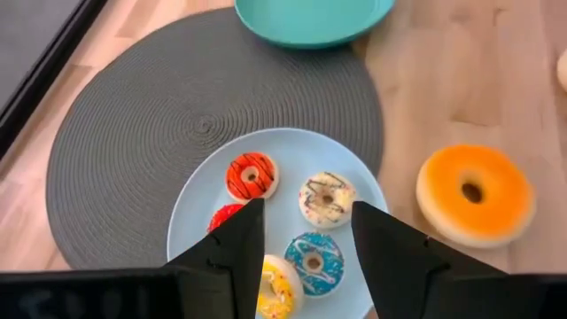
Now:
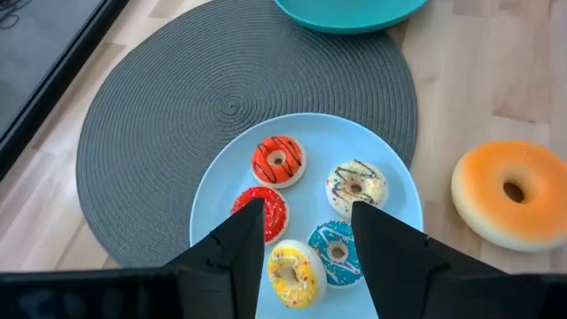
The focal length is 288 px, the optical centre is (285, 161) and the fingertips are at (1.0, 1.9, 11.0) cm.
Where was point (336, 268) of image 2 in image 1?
[312, 279]
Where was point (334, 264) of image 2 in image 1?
[310, 275]
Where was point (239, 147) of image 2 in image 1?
[213, 165]
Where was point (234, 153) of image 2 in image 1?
[208, 172]
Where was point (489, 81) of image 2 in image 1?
[446, 89]
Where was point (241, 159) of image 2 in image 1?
[215, 177]
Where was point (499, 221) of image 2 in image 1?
[460, 221]
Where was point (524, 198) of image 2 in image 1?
[481, 197]
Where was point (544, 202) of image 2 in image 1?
[499, 201]
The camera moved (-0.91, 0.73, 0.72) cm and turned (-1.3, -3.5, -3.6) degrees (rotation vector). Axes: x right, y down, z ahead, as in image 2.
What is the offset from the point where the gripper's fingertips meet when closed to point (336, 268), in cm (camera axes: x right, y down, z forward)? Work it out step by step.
Match in image 1: (312, 279)
Lens distortion: small
With the camera's turn undone = (312, 279) rotated by (1.3, 3.5, 3.6) degrees = (322, 274)
Shift in x = 322 - 336 = -14 px
Pixels from centre = 322 - 285 = 37 px
Depth = (focal length × move right - pixels from centre × move ahead) / shift = (288 × (-0.91) - 37 × 0.72) / (-14) = (-262.08 - 26.64) / (-14) = -288.72 / (-14) = 20.6 cm
Right of the camera = (x - centre x) × depth / focal length = (336 - 285) × 20.6 / 288 = 3.6 cm
Down from the camera = (y - centre y) × depth / focal length = (268 - 161) × 20.6 / 288 = 7.7 cm
From the fingertips = (right, down, depth) - fingertips = (3.6, 7.7, 20.6) - (1.0, 1.9, 11.0) = (2.6, 5.8, 9.6) cm
Between the fingers? no
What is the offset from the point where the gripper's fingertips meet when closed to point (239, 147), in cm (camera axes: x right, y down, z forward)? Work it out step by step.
Match in image 1: (213, 165)
Lens distortion: small
With the camera's turn undone = (213, 165) rotated by (1.3, 3.5, 3.6) degrees = (232, 155)
Shift in y = 155 - 147 = 8 px, too small to triangulate
Estimated depth ≈ 26.8 cm
Right of the camera = (x - centre x) × depth / focal length = (239 - 285) × 26.8 / 288 = -4.3 cm
Down from the camera = (y - centre y) × depth / focal length = (147 - 161) × 26.8 / 288 = -1.3 cm
From the fingertips = (right, down, depth) - fingertips = (-4.3, -1.3, 26.8) - (1.0, 1.9, 11.0) = (-5.3, -3.2, 15.8) cm
Between the fingers? no
